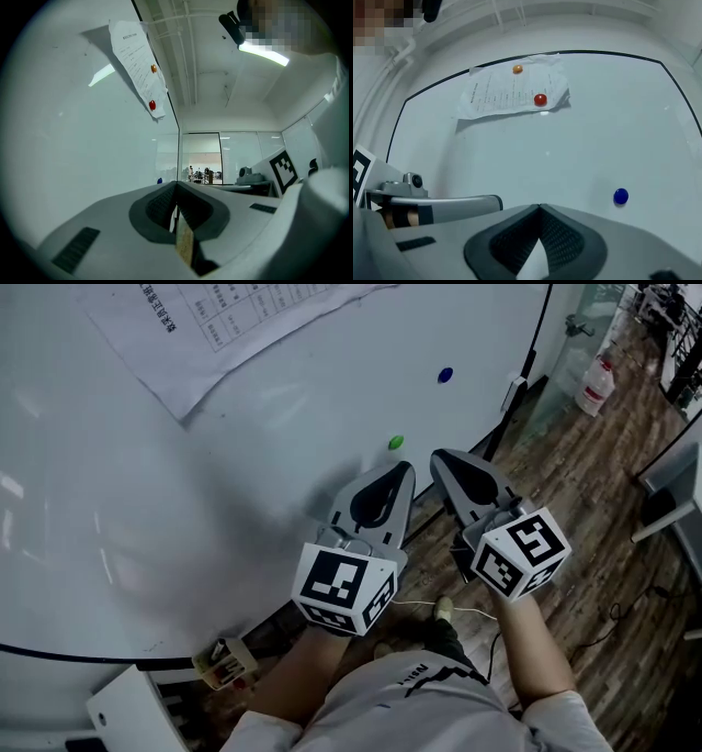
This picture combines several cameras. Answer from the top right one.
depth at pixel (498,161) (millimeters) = 234
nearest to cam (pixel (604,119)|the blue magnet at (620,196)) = blue magnet at (620,196)
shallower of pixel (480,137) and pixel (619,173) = pixel (619,173)
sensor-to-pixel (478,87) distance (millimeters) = 329
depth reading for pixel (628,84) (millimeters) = 251
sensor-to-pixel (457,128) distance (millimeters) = 289
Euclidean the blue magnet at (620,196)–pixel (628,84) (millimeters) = 299
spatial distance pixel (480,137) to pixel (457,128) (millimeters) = 84
